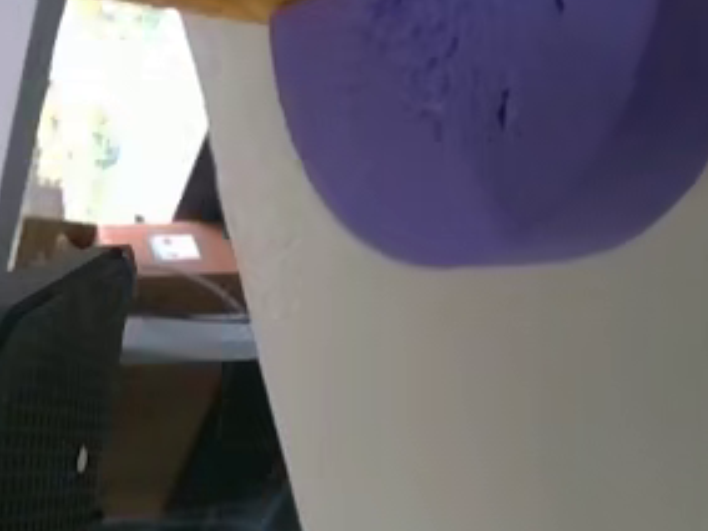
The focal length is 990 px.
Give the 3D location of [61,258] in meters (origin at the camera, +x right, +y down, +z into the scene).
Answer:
(-0.028, -0.001, 0.094)

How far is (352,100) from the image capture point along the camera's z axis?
16.1 centimetres

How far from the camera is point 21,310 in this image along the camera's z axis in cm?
7.6

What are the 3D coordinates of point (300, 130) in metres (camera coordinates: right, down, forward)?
(-0.009, -0.024, 0.178)

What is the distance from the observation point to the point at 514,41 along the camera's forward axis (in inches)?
4.79

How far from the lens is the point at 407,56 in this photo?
14.6 centimetres

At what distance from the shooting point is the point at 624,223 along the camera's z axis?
0.412 feet

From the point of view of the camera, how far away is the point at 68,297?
0.274ft

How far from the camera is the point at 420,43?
0.14m

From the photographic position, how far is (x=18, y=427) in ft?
0.24

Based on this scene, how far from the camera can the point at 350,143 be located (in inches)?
6.43
